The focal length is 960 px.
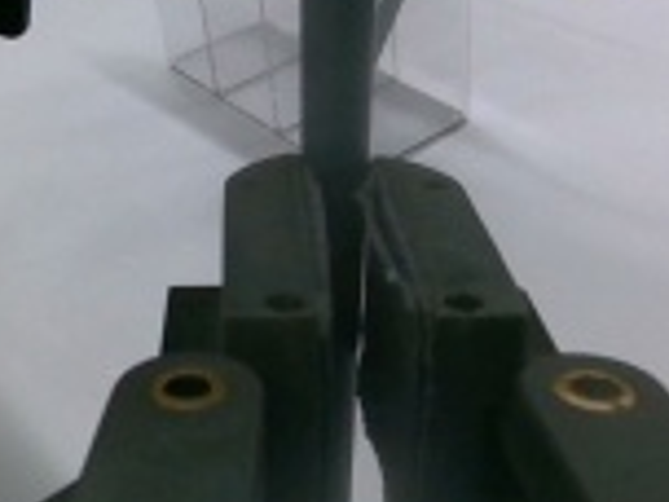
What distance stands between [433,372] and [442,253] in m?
0.013

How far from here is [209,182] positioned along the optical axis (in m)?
0.343

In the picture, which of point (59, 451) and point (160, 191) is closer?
point (59, 451)

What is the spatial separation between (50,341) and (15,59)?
0.200m

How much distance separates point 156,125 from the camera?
0.378 metres

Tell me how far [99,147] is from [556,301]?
18.5 centimetres

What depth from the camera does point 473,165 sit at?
33.9 cm

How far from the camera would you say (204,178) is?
0.345 m

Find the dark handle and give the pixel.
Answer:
(336, 50)

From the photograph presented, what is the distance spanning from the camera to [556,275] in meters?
0.293

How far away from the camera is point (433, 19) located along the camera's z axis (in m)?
0.326

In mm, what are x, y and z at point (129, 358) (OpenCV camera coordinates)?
(-60, 31, 275)

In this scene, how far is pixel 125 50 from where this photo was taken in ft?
1.414

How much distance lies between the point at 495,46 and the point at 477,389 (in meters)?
0.342

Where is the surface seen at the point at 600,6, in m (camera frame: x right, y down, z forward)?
(0.116, -0.107, 0.422)

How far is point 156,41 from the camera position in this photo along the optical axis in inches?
17.16

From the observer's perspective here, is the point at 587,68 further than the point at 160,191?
Yes

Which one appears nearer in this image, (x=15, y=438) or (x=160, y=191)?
(x=15, y=438)
